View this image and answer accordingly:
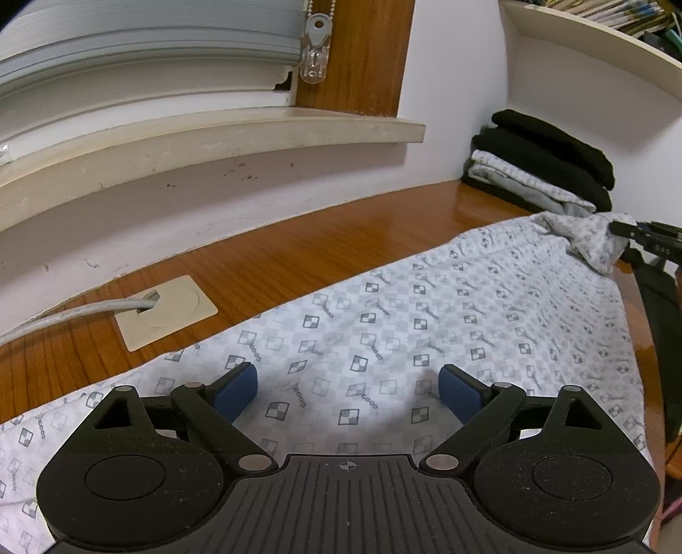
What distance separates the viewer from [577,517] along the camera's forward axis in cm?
3.5

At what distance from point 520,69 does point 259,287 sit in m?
0.932

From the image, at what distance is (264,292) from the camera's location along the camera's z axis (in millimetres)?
229

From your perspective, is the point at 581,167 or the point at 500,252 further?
the point at 581,167

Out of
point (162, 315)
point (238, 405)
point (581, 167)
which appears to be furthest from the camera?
point (581, 167)

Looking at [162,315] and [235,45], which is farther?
[235,45]

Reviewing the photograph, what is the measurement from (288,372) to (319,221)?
8.59 inches

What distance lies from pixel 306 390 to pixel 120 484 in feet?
0.367

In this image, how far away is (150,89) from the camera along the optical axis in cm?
22.1

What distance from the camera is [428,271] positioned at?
258 millimetres

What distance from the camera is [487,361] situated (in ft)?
0.590

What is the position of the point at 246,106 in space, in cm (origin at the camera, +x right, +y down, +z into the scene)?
(-12.5, -22.3, 32.3)

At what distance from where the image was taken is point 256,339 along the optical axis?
174 mm

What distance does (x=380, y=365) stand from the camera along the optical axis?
0.171 m

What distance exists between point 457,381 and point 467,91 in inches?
24.18

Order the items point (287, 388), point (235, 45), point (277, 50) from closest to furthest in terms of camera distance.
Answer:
point (287, 388) → point (235, 45) → point (277, 50)

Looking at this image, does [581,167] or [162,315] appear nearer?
[162,315]

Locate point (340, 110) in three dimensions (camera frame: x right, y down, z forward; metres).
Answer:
(-0.011, -0.217, 0.337)

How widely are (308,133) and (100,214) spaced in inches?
7.33

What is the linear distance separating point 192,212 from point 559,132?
70.4cm

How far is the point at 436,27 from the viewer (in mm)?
353

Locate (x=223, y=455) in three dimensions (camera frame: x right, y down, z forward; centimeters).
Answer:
(-2.9, 3.7, 6.2)

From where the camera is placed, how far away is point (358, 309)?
0.208m
